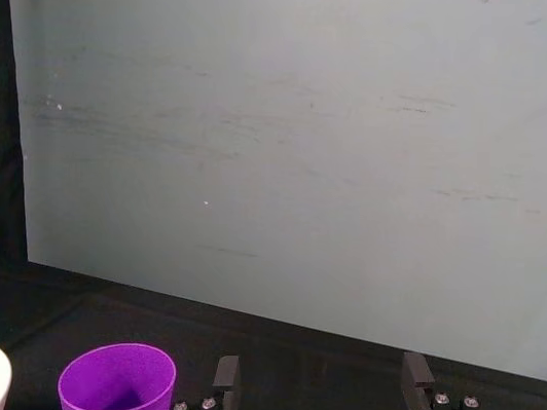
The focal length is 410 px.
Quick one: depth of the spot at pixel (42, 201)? about 88.7 cm
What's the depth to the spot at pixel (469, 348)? about 73.3 cm
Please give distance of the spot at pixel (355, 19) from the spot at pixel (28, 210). about 77.6 cm
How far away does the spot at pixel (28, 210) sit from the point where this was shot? about 90.2 cm
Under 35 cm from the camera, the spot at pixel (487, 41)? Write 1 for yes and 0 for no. 0
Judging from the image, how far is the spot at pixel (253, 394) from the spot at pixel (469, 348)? about 55.1 cm
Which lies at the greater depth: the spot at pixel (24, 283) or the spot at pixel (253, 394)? the spot at pixel (24, 283)
